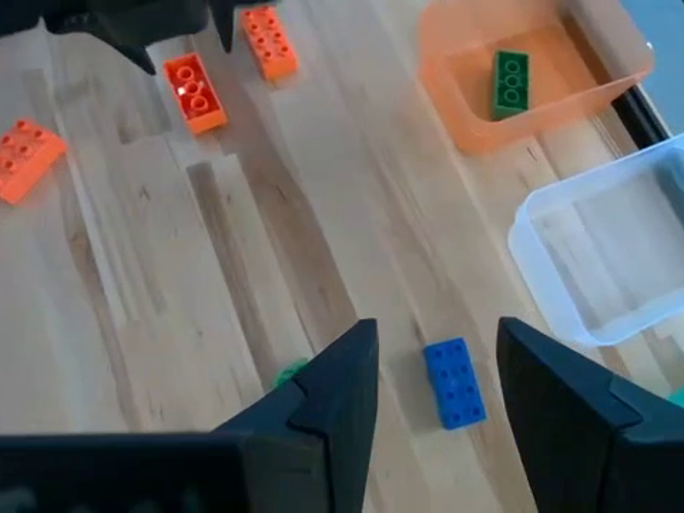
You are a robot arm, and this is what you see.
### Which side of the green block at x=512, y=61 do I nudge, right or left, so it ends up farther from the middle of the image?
left

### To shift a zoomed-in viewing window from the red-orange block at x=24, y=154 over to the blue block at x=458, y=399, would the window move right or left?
right

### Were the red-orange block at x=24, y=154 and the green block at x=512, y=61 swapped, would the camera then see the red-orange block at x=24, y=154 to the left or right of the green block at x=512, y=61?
right

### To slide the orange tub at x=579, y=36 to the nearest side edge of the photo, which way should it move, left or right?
right

